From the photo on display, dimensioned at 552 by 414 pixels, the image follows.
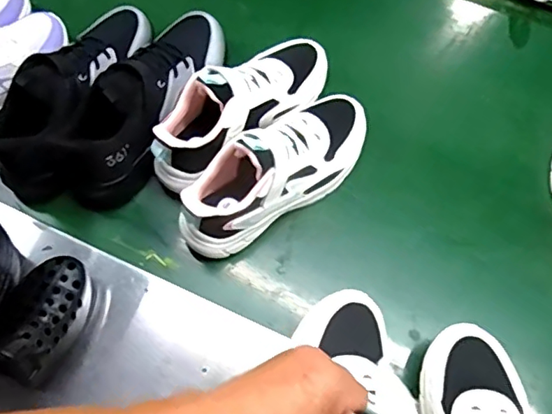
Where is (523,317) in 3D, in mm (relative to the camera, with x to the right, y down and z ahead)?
(281, 125, 630)

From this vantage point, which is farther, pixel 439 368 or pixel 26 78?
pixel 26 78

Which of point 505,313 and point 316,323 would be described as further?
point 505,313

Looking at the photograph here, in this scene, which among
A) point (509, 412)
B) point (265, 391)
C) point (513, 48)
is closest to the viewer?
point (265, 391)

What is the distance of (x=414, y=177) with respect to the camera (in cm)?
69.1

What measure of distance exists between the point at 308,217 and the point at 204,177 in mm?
146

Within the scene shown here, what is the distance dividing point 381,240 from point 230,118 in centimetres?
23.5

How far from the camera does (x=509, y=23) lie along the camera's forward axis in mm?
764

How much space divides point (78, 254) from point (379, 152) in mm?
388

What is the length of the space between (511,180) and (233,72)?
37.2cm

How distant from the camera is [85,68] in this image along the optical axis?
0.64 metres

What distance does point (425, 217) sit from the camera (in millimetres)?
679

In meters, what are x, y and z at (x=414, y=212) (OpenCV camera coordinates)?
(0.170, 0.006, 0.679)

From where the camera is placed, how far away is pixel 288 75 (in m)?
0.66

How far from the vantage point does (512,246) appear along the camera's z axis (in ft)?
2.18

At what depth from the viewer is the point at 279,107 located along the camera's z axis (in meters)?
0.66

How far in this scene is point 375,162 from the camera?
69.0 centimetres

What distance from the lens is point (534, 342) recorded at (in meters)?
0.62

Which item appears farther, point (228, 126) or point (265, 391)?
point (228, 126)

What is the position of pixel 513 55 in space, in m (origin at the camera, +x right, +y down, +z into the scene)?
(0.321, -0.205, 0.749)

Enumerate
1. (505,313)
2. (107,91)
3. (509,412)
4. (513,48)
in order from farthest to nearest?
1. (513,48)
2. (505,313)
3. (107,91)
4. (509,412)

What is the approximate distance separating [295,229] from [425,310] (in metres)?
0.18

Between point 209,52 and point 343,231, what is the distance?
283 mm
